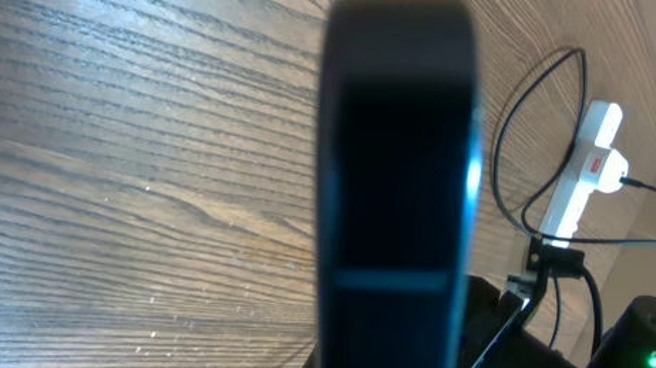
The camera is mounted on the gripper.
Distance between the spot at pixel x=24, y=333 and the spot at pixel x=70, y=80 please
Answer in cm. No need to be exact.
12cm
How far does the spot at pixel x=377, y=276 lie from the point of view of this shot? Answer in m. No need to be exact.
0.05m
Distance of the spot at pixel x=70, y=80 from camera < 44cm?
yep
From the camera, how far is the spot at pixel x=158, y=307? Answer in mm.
261mm
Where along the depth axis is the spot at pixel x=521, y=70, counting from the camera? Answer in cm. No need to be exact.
43cm
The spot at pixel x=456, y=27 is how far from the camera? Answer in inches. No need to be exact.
2in
